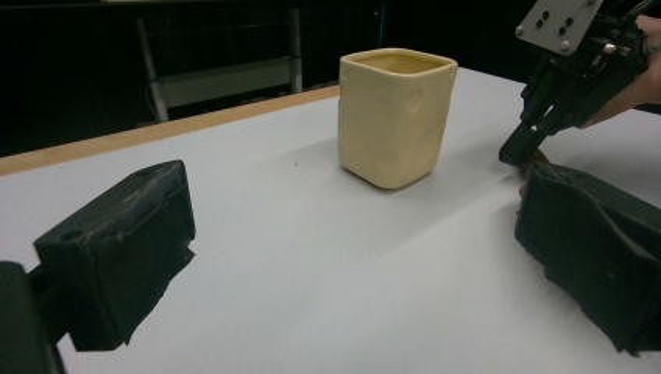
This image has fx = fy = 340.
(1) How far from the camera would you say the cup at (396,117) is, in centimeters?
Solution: 26.9 cm
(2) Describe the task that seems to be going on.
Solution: A robot gripper seems to be getting ready to pick up the pale yellow cup.
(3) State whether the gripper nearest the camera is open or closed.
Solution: The gripper is open.
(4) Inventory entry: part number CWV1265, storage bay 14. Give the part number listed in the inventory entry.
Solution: The part number is CWV1265.
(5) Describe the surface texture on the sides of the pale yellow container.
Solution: Smooth with shallow round dimples
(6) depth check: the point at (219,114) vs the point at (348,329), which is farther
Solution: the point at (219,114)
